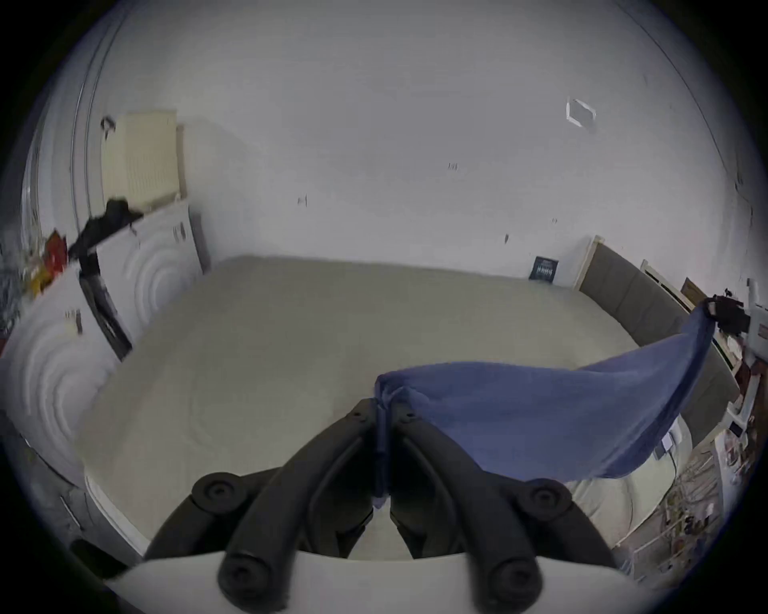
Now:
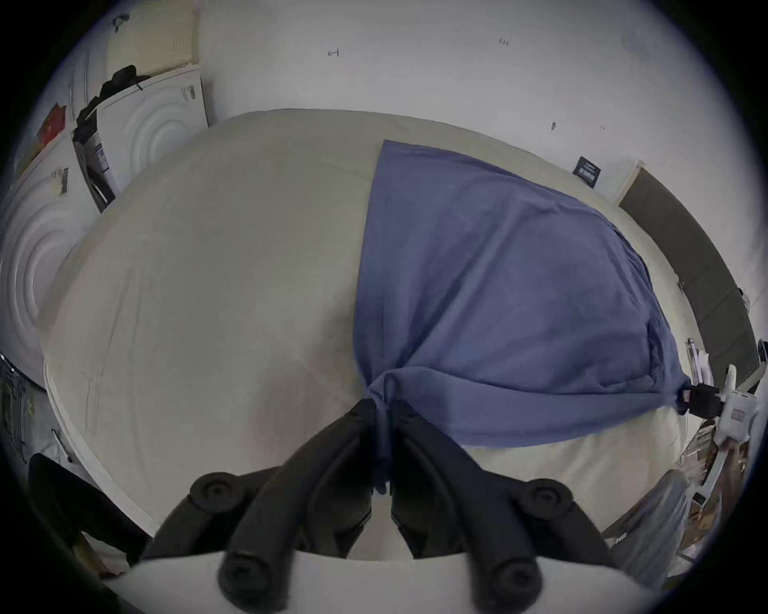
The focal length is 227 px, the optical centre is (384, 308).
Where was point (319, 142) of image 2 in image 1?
[294, 344]
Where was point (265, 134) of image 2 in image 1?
[251, 317]
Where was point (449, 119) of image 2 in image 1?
[409, 259]
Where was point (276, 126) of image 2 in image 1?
[258, 299]
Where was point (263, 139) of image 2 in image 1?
[250, 328]
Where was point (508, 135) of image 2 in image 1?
[465, 261]
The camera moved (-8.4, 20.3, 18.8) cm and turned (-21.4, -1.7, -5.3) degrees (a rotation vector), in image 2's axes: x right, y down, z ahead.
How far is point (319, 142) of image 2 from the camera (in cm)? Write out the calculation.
Match in image 1: (294, 344)
Lens distortion: too large to triangulate
Depth ~ 37.2 cm
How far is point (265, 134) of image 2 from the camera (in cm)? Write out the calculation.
Match in image 1: (251, 317)
Lens distortion: too large to triangulate
Depth ~ 41.5 cm
